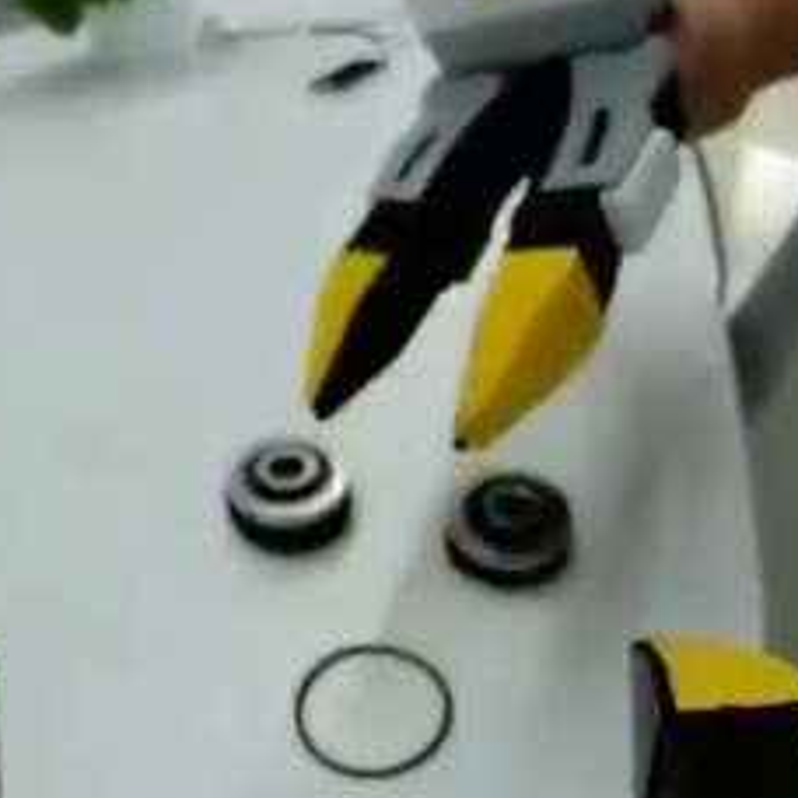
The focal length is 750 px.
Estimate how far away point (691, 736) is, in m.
0.075
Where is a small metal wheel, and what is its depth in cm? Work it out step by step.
Position in the image: (281, 488)
Opposite edges: (235, 524), (338, 472)
Span in the image = sqrt((338 - 235)**2 + (524 - 472)**2) = 115 px
True span ~ 3.9 cm
Depth = focal length * true span / span in the image = 750 * 3.9 / 115 = 25.4 cm
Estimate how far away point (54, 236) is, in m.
0.468
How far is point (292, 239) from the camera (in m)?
0.437
